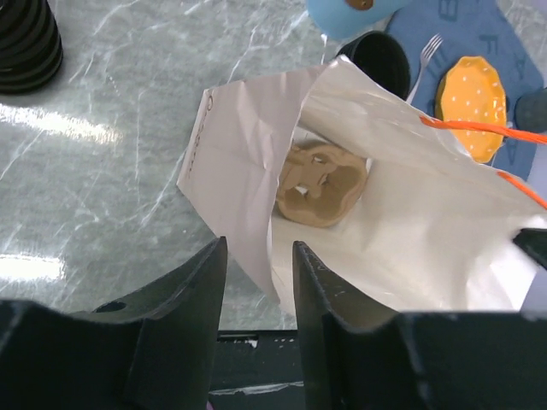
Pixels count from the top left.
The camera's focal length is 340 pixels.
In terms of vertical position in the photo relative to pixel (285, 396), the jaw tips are further up.
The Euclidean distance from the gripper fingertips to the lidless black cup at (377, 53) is 13.0 in.
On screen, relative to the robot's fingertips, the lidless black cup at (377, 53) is higher.
